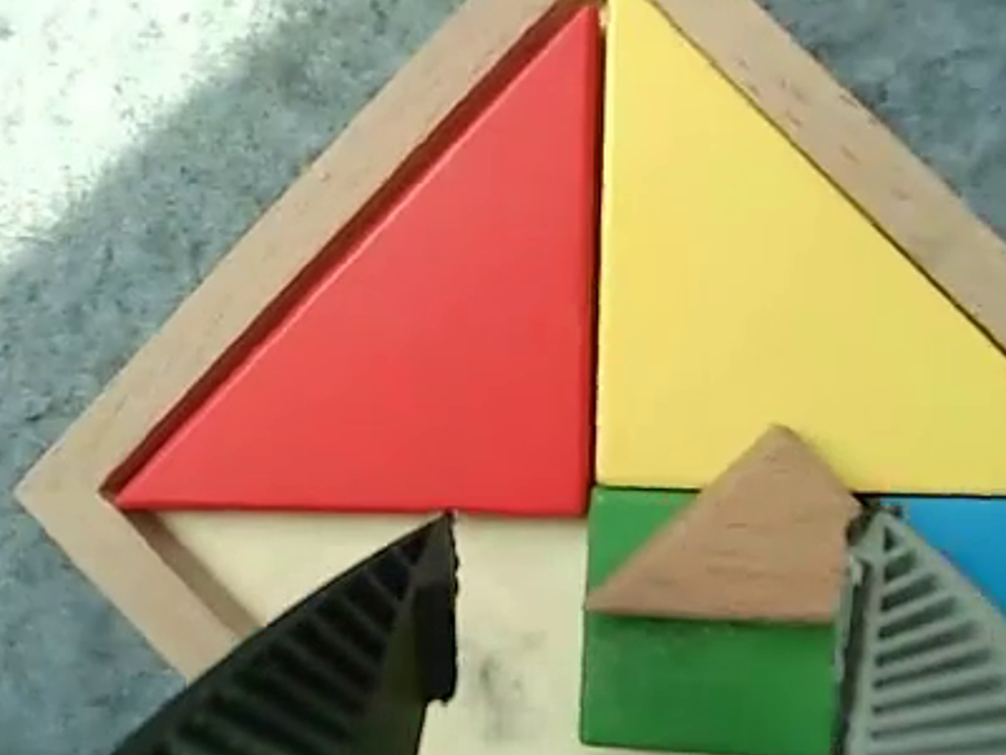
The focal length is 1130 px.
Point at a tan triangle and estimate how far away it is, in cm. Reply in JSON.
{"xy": [733, 534], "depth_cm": 14.8}
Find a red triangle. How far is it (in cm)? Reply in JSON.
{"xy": [461, 335], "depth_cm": 15.5}
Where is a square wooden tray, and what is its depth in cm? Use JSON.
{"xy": [313, 235], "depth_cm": 15.9}
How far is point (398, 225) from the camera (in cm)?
15.6
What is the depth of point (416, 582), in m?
0.117
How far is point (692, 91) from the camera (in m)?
0.149
